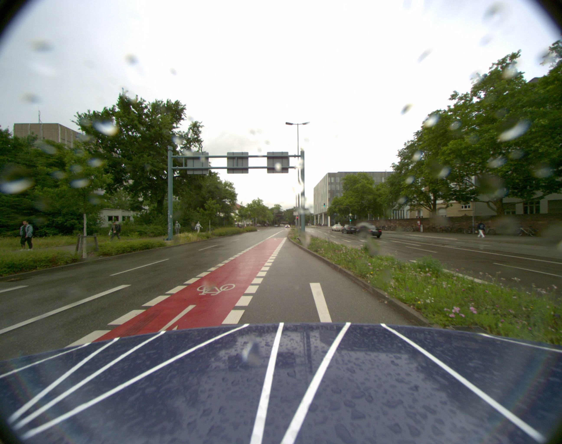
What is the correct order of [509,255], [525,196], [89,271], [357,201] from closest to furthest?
[89,271] < [509,255] < [525,196] < [357,201]

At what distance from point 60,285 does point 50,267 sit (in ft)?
9.13

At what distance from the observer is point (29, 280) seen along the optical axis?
671 centimetres

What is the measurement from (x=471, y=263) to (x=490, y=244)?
11.4m

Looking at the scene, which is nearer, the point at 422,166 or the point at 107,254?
the point at 107,254

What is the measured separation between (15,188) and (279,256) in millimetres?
22227

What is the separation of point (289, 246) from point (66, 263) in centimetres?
1105

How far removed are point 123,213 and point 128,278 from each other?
1478 inches

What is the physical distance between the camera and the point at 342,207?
1993 inches

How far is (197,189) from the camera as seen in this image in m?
33.1

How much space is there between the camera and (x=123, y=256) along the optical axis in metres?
10.8

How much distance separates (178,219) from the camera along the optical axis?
2719 centimetres

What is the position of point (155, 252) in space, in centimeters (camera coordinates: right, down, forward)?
(-814, 182, 1264)

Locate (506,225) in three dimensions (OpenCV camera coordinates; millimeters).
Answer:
(23801, 168, 20949)

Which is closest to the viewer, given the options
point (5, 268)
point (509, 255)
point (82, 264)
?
point (5, 268)

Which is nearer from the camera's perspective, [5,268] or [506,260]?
[5,268]

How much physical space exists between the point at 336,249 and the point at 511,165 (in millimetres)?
17661

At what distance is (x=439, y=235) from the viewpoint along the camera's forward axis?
926 inches

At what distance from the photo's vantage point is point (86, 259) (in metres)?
9.35

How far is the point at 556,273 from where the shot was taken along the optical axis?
671 cm

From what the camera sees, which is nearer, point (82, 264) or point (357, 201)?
point (82, 264)

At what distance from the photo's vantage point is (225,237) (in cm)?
2527

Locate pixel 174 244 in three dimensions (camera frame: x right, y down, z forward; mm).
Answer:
(-8413, 1584, 15459)
